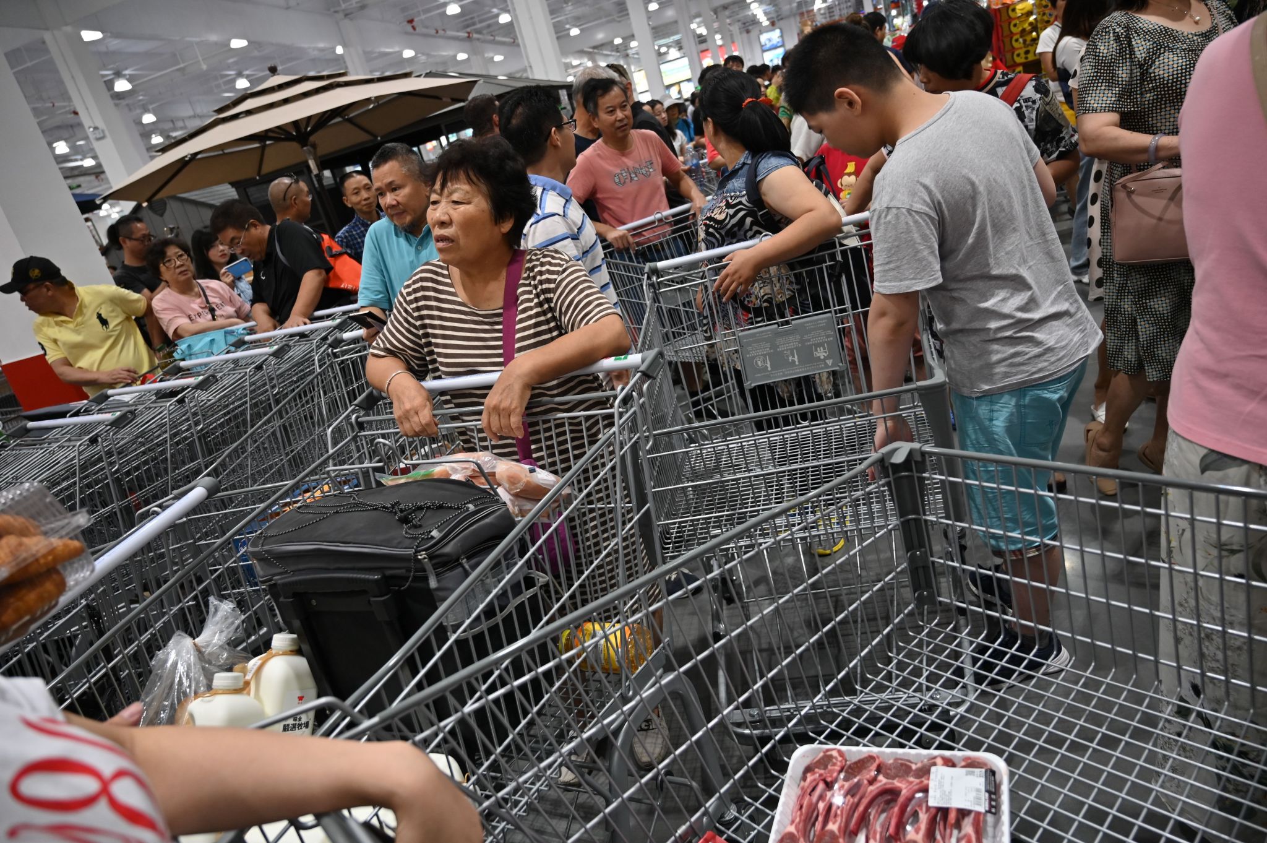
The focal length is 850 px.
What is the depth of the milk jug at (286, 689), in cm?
206.4
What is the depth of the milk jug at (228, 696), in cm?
192.8
